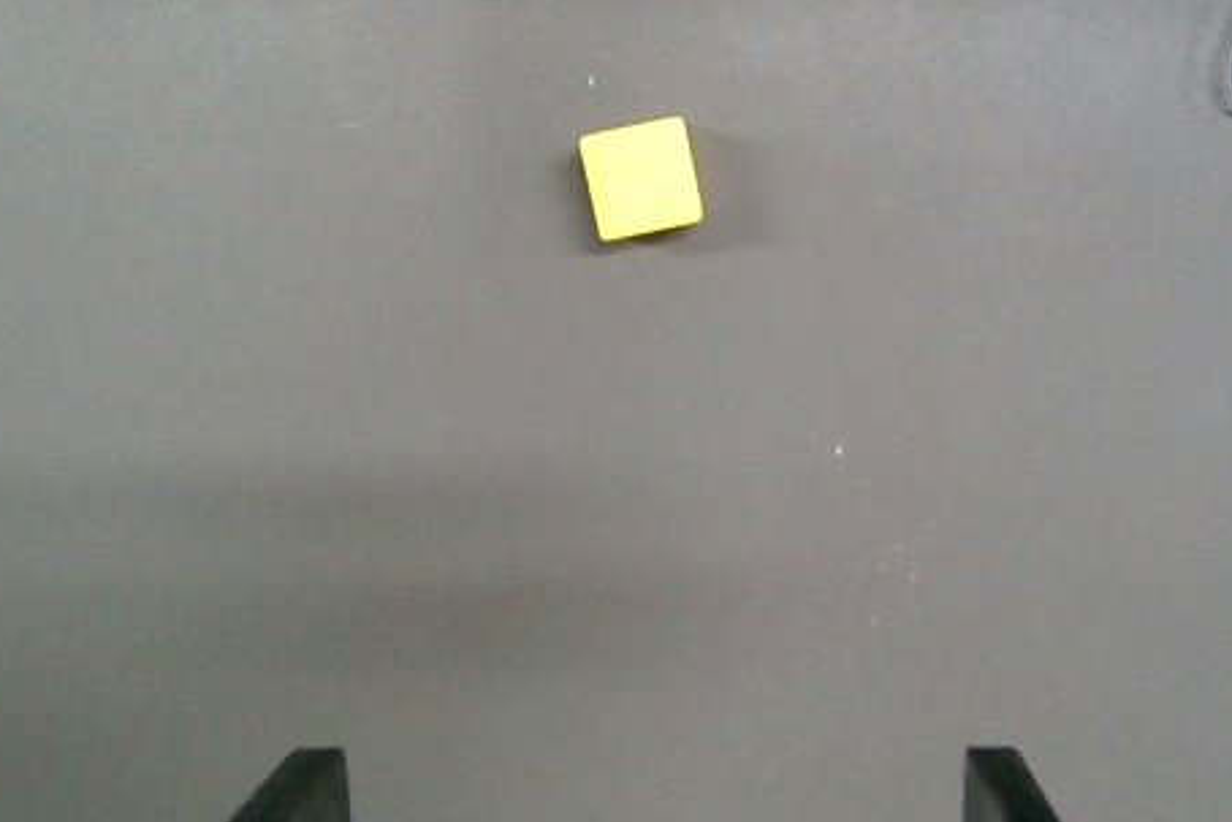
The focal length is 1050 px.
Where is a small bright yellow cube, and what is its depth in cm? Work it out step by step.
Position in the image: (639, 166)
Opposite edges: (631, 125), (652, 231)
Size in the image = sqrt((652 - 631)**2 + (231 - 125)**2) = 108 px
Actual size ~ 5.1 cm
Distance = focal length * actual size / size in the image = 1050 * 5.1 / 108 = 49.6 cm
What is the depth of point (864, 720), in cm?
61.9
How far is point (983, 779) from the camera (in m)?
0.141
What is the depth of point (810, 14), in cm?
53.3
